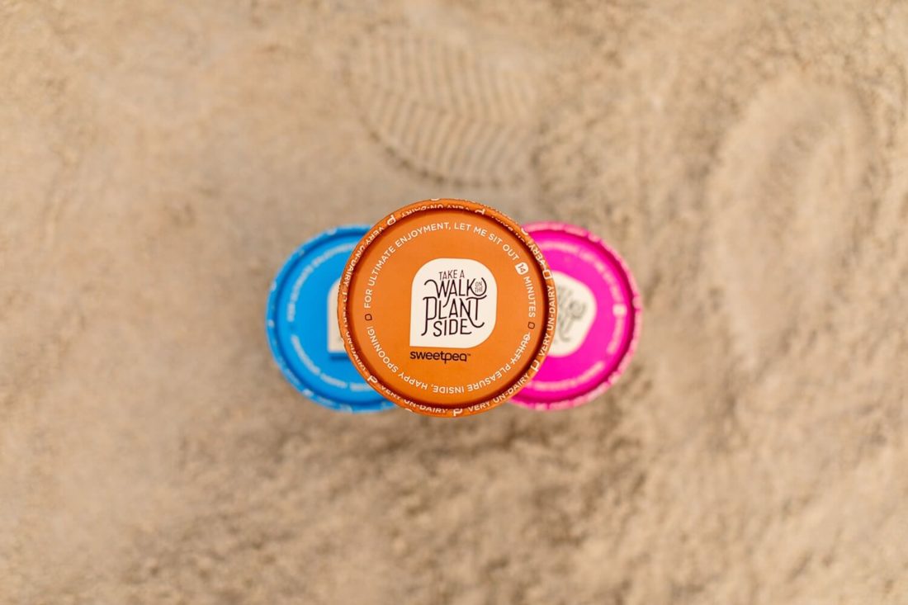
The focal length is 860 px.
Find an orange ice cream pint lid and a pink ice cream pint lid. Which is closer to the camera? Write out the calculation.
Orange ice cream pint lid: pixel (446, 307), depth ~ 37.2 cm
Pink ice cream pint lid: pixel (584, 319), depth ~ 45.6 cm
Depths: 37.2 < 45.6
Closer: orange ice cream pint lid
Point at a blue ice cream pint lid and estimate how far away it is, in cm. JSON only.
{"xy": [318, 323], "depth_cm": 45.4}
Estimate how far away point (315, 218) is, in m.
0.500
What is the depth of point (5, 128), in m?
0.494
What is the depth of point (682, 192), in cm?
50.4
